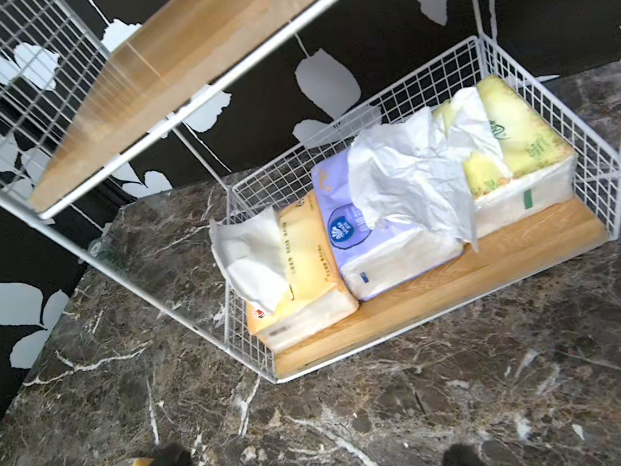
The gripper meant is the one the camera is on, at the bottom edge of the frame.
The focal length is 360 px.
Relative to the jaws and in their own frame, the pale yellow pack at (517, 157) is 6 inches right, 1 inch up and 9 inches forward.
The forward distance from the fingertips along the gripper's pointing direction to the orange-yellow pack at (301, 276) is 8 inches.
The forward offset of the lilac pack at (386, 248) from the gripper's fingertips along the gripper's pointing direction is 8 inches.
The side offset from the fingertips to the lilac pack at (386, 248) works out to 2 inches right.
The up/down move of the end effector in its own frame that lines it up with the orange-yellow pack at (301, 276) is 3 inches down.
